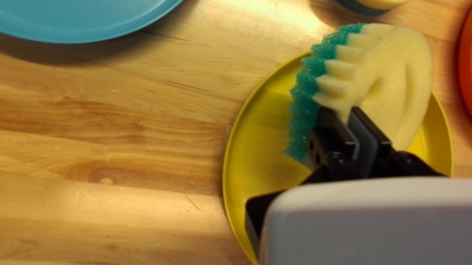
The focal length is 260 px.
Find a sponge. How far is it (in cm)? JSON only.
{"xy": [376, 66], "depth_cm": 14.6}
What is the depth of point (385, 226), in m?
0.07
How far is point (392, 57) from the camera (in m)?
0.15
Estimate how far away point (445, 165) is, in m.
0.27
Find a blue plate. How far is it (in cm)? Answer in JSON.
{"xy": [56, 21], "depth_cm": 21.5}
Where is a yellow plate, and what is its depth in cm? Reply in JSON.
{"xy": [261, 171], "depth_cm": 25.7}
